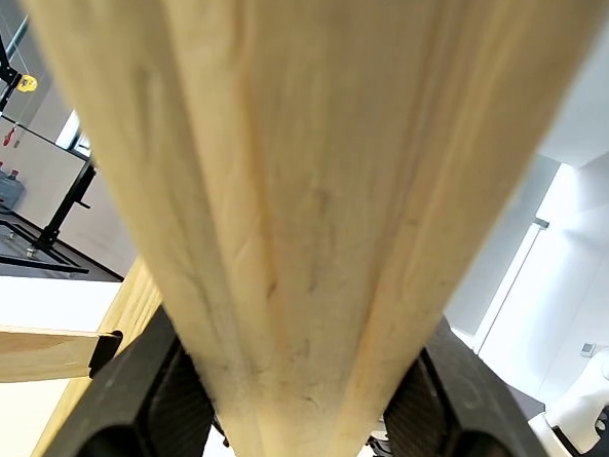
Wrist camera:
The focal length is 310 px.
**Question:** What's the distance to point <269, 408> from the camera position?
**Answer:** 6.3 centimetres

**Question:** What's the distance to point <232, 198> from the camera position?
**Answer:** 4.1 centimetres

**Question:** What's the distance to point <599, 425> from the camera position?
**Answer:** 19.5 centimetres

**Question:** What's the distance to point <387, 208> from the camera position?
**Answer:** 4.2 centimetres

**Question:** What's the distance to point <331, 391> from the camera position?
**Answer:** 6.0 centimetres

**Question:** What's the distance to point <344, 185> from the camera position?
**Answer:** 4.0 centimetres

